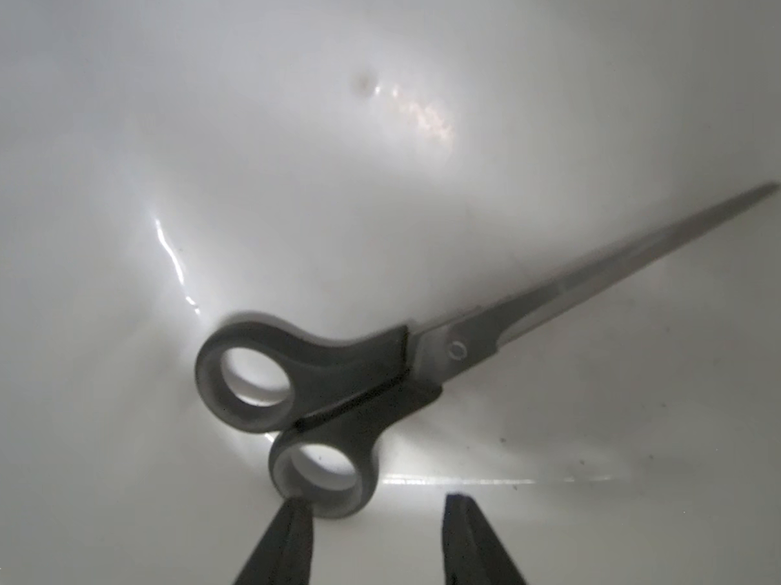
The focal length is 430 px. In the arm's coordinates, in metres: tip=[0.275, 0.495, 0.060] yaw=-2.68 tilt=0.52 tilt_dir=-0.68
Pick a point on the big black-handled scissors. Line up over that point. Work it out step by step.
Big black-handled scissors: at (363, 384)
Where the gripper would land: (409, 450)
Error right in the picture ≈ -0.010 m
Error up in the picture ≈ 0.022 m
Picture right, in the arm's axes = (cos(yaw), sin(yaw)) = (cos(-2.68), sin(-2.68)) = (-0.895, -0.445)
Picture up, in the arm's axes = (-sin(yaw), cos(yaw)) = (0.445, -0.895)
Move = error right × picture right + error up × picture up = -0.010 × (-0.895, -0.445) + 0.022 × (0.445, -0.895) = (0.019, -0.015) m
Goal = tip + move = (0.275, 0.495) + (0.019, -0.015) = (0.294, 0.480) m
Distance to move = √(0.019² + (-0.015)²) = 0.024 m
Lined up to begin with (within 0.02 m)? 0.024 ≥ 0.02, so no
